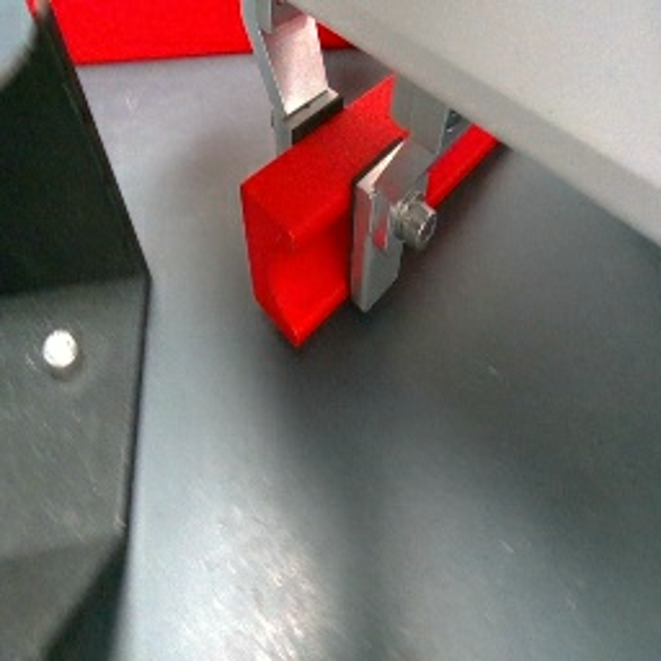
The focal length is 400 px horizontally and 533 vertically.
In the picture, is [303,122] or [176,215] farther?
[176,215]

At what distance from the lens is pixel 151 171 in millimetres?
186

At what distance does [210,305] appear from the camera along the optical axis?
0.150 metres

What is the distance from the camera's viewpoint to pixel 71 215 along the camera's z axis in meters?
0.127

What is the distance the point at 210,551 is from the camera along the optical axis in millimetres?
111

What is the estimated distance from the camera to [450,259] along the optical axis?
0.526 feet

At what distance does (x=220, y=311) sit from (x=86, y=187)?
0.170 feet

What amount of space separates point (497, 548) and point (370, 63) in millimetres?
202

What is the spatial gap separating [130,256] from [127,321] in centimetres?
1.7

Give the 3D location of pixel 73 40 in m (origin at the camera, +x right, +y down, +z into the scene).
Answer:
(-0.139, -0.121, 0.221)

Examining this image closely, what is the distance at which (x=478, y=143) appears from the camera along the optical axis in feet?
0.577

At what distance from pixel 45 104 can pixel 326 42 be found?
0.172 m

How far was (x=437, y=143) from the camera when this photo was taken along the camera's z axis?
0.331 ft

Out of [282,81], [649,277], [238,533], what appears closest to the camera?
[238,533]

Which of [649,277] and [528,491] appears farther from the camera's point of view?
[649,277]

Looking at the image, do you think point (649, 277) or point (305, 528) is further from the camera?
point (649, 277)

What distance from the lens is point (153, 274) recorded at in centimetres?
15.7

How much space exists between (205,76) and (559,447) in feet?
0.715

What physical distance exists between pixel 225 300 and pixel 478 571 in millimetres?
106

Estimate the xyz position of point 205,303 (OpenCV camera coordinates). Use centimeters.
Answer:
(-4.4, -0.8, 15.0)

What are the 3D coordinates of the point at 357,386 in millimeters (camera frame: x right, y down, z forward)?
(11, 14, 134)

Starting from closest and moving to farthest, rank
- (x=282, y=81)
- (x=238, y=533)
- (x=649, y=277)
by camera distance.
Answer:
(x=238, y=533), (x=282, y=81), (x=649, y=277)

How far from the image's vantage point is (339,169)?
0.418ft
